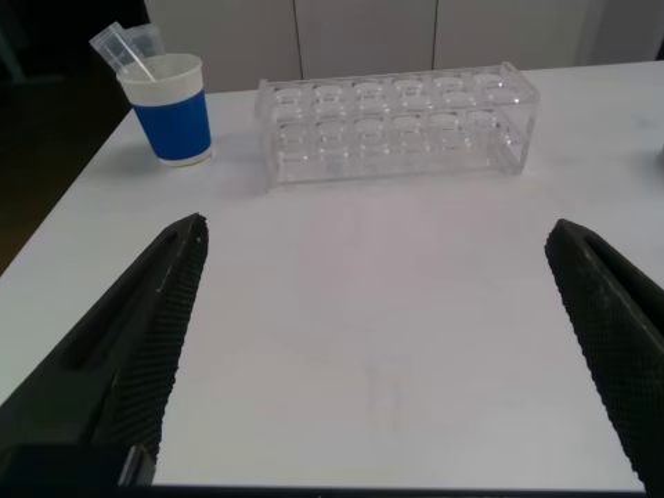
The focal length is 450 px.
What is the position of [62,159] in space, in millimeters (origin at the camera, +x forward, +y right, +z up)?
(2120, -1279, 424)

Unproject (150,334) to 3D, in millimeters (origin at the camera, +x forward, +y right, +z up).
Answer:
(84, -34, -16)

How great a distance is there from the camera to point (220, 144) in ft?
1.614

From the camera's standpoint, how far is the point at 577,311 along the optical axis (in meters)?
0.103

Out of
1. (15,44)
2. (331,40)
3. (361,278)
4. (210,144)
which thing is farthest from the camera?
(15,44)

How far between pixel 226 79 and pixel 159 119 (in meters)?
0.900

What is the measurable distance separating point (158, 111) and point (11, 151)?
2.334m

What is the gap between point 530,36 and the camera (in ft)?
3.657

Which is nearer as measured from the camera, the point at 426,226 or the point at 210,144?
the point at 426,226

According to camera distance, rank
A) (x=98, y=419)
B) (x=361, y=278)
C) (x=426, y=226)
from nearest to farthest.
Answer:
(x=98, y=419) → (x=361, y=278) → (x=426, y=226)

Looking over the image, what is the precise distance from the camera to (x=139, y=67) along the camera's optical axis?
422 mm

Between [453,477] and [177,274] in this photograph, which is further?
[453,477]

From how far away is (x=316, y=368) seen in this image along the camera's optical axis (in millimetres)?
265

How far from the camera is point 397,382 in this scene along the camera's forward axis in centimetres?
25.4

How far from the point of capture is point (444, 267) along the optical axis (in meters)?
0.322

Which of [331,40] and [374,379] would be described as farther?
[331,40]

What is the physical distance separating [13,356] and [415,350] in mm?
259

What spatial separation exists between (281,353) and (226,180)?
0.218 m

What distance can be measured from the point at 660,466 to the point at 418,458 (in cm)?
16.1

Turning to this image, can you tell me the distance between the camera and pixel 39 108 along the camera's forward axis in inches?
101.90

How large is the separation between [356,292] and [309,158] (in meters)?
0.150

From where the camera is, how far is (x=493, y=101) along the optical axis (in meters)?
0.375

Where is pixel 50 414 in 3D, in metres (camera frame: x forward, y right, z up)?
(0.066, -0.042, -0.025)
